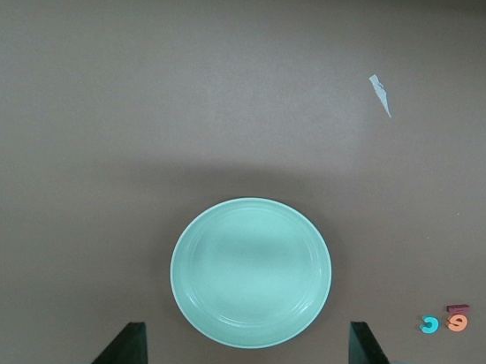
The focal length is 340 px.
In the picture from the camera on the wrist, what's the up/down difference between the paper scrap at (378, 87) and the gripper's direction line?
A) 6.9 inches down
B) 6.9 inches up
B) 6.9 inches up
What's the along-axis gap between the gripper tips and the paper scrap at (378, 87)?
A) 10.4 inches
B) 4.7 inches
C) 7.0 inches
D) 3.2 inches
A) 10.4 inches
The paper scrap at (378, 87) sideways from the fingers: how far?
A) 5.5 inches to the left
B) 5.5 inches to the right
B) 5.5 inches to the right
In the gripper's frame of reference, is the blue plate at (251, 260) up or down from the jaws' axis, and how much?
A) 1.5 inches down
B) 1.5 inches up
A) 1.5 inches down
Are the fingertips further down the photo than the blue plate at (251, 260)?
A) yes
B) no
A) yes
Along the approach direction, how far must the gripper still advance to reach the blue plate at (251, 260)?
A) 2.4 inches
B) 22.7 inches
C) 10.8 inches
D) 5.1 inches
C) 10.8 inches
